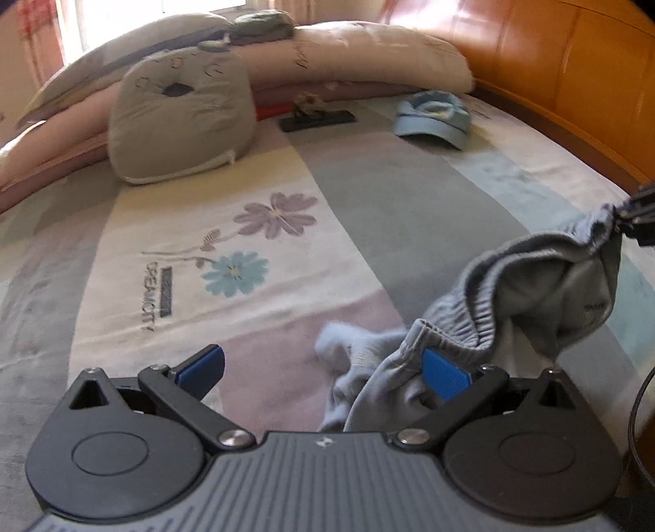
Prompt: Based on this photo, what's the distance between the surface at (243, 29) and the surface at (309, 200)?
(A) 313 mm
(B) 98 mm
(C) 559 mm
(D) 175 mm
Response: (C) 559 mm

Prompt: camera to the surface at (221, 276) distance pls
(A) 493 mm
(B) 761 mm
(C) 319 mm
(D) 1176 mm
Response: (C) 319 mm

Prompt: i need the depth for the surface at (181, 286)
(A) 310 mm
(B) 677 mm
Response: (A) 310 mm

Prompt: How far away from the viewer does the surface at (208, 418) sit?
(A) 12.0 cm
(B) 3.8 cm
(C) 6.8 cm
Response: (C) 6.8 cm

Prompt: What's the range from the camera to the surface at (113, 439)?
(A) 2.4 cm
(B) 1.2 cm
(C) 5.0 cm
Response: (C) 5.0 cm

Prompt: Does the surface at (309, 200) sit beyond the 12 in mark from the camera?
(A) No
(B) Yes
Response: (B) Yes

